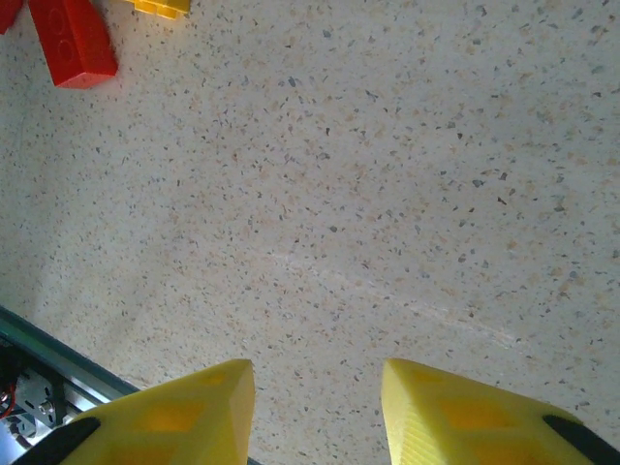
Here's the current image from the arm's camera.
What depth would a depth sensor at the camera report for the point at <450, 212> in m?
I'd estimate 0.167 m.
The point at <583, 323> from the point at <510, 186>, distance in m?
About 0.065 m.
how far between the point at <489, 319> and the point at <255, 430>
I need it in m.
approx 0.181 m
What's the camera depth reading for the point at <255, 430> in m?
Roughly 0.264 m.
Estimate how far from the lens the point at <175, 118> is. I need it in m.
0.220 m or so.
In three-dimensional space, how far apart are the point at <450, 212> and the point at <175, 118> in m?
Looks like 0.161 m.
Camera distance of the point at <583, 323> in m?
Close to 0.155 m.
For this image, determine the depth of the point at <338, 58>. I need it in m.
It's 0.170 m away.
